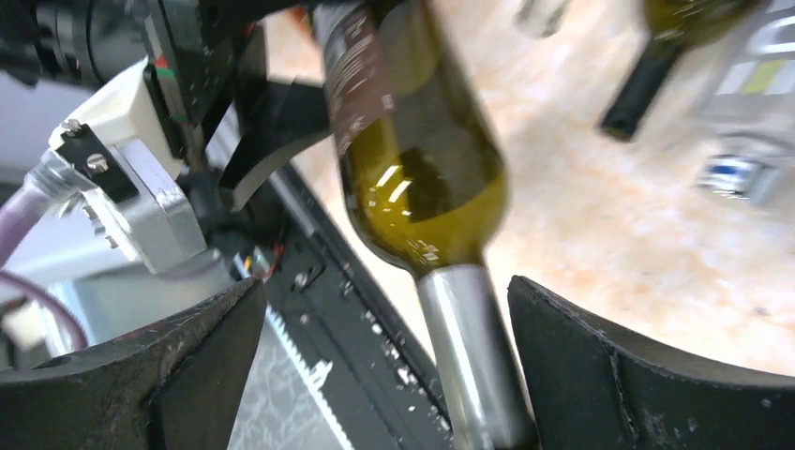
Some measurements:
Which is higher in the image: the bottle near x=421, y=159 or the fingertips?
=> the bottle near x=421, y=159
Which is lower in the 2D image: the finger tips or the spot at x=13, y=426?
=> the spot at x=13, y=426
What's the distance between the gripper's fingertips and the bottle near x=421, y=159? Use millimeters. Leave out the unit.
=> 47
